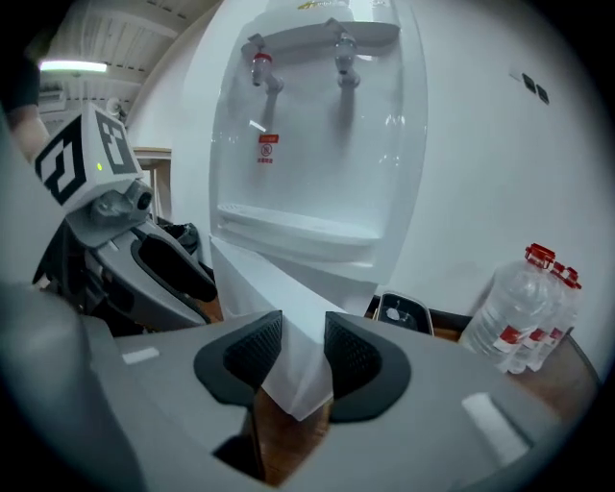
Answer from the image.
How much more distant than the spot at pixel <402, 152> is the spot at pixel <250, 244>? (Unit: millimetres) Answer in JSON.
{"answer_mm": 83}
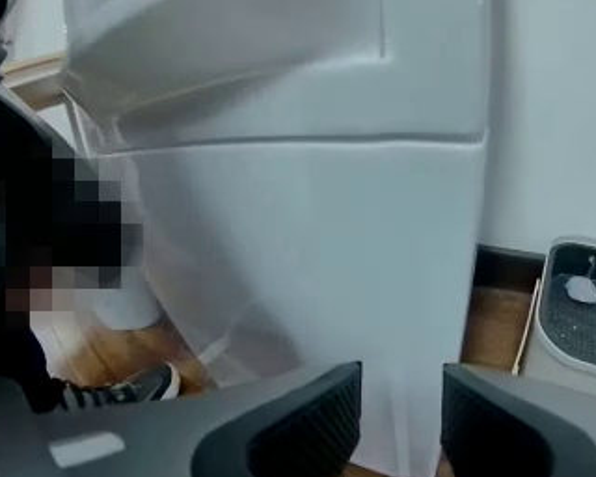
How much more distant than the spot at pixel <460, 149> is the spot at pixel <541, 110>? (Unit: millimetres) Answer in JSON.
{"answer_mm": 203}
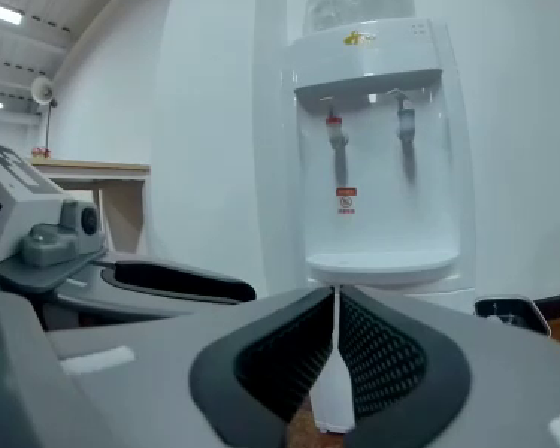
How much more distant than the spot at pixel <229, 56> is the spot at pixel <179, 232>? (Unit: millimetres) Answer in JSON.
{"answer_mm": 194}
